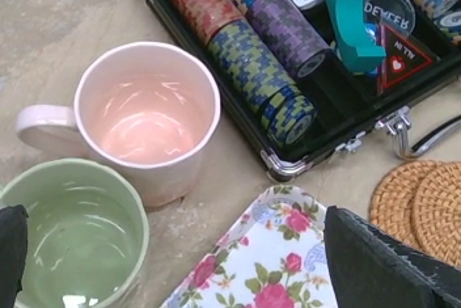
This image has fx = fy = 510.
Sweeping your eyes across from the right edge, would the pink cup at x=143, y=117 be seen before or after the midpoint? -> after
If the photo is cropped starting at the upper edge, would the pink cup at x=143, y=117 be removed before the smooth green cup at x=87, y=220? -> yes
